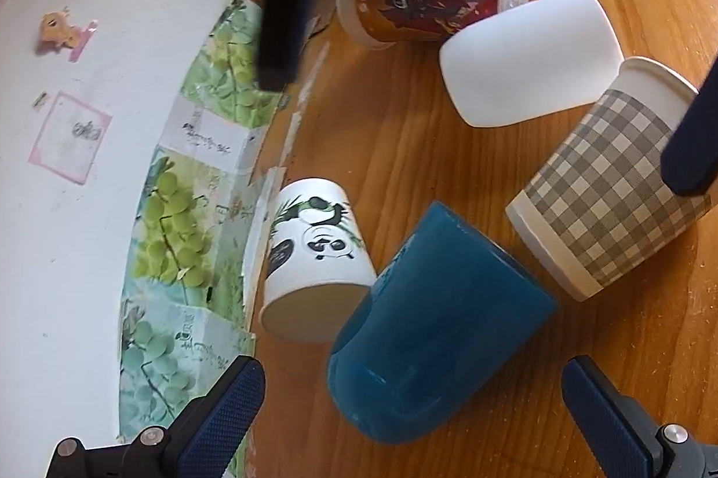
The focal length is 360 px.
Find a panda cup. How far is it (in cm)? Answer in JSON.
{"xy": [316, 257], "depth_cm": 17.4}
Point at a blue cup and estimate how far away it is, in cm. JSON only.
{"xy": [438, 326], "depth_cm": 13.0}
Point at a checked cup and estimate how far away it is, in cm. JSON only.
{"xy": [618, 182], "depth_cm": 10.1}
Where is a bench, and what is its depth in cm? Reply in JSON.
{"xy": [699, 390], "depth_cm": 11.2}
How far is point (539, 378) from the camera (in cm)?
15.6
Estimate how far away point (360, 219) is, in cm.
24.0
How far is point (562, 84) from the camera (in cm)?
14.0
